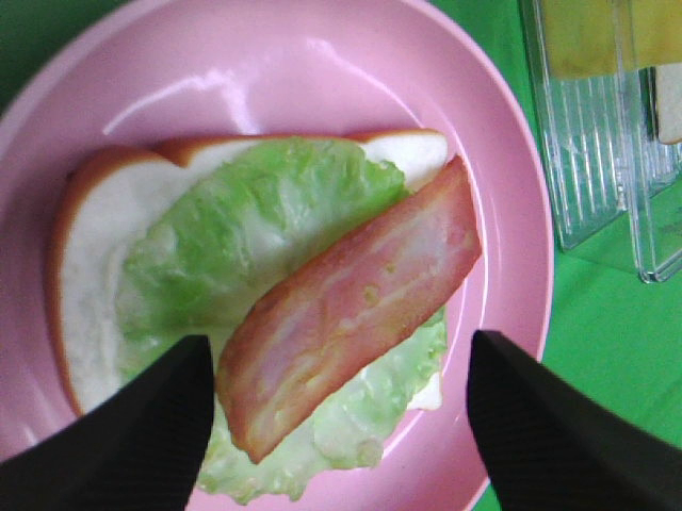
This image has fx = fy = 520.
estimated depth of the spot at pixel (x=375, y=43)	7.0 inches
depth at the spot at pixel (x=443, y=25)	6.8 inches
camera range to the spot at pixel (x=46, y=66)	4.6 inches
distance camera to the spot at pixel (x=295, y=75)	6.8 inches
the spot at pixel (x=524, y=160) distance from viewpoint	8.2 inches
